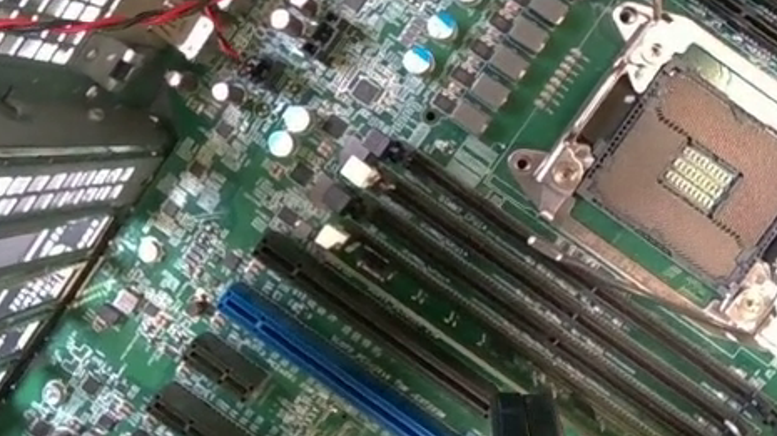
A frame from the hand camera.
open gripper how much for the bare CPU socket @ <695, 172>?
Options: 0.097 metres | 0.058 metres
0.058 metres
